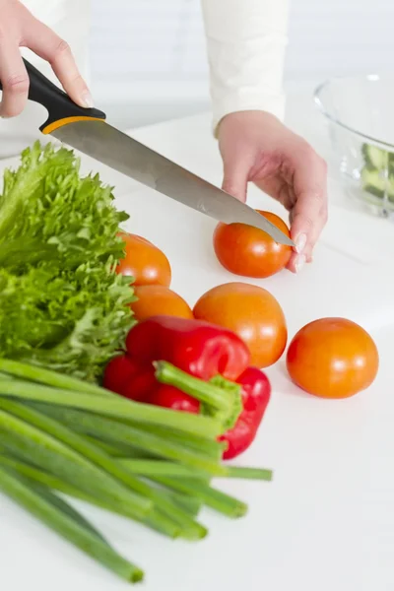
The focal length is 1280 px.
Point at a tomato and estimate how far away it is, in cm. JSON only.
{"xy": [332, 359], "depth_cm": 99.3}
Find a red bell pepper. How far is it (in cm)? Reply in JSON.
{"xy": [186, 361], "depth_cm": 87.9}
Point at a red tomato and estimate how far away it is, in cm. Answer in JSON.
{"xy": [247, 318], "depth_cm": 100.8}
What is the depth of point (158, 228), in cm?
125.4
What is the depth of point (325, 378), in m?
0.994
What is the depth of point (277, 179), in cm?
130.6
